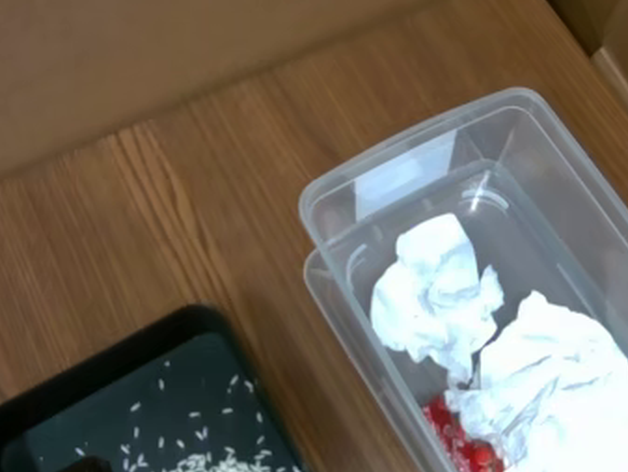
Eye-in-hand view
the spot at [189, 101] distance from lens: 20.9 inches
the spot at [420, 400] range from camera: 16.6 inches
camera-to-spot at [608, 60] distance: 21.7 inches
